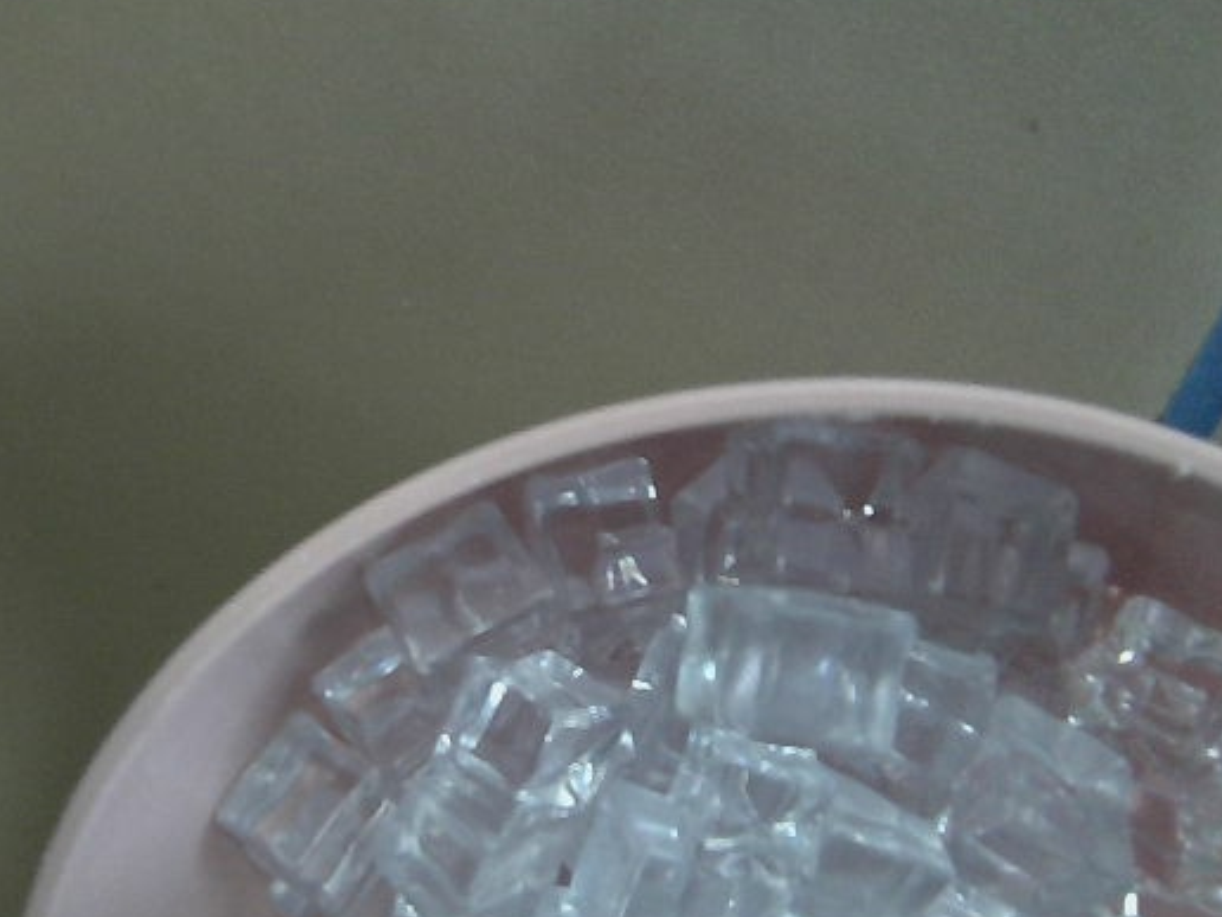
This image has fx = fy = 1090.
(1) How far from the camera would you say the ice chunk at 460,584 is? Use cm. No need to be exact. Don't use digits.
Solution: seventeen centimetres
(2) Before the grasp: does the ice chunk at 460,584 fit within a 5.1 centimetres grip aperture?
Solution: yes
